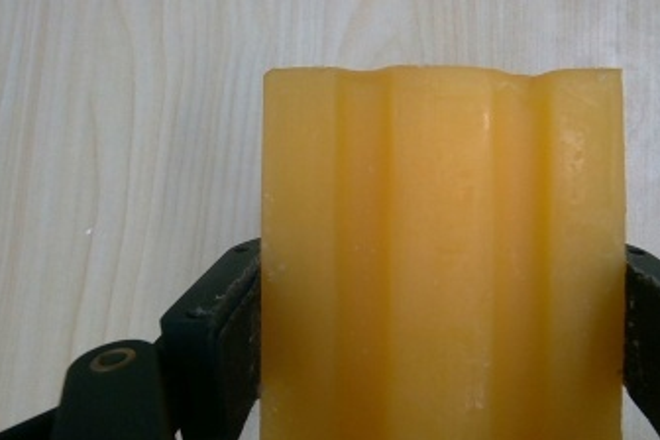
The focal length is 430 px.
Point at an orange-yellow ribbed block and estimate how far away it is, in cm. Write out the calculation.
Pixel: (442, 169)
Opposite edges: (264, 269), (623, 269)
Size in pixels = 623 − 264 = 359 px
Physical size ≈ 6.6 cm
Distance = focal length × physical size ÷ size in pixels = 430 × 6.6 ÷ 359 = 7.9 cm
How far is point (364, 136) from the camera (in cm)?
7.7
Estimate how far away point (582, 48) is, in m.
0.182
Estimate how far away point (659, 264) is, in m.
0.081
